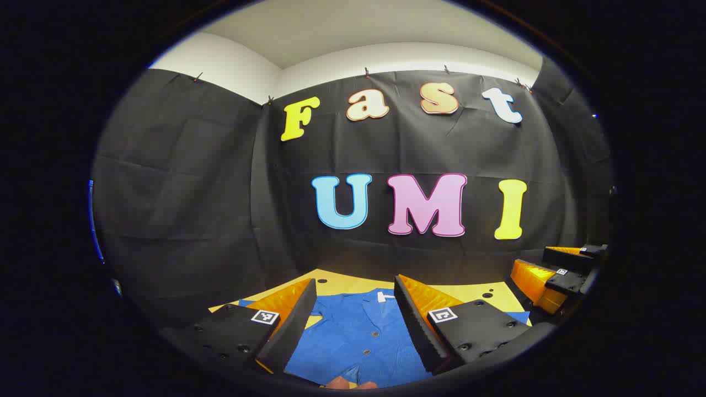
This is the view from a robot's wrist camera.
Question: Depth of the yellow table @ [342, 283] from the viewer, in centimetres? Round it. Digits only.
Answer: 91

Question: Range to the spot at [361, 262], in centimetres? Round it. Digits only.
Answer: 94

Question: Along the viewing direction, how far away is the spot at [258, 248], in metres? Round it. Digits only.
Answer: 0.97

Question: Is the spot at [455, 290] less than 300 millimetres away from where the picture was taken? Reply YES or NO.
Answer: NO

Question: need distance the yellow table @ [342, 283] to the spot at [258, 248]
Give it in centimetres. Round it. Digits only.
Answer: 57

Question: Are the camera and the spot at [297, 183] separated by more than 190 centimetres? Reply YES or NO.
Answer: NO

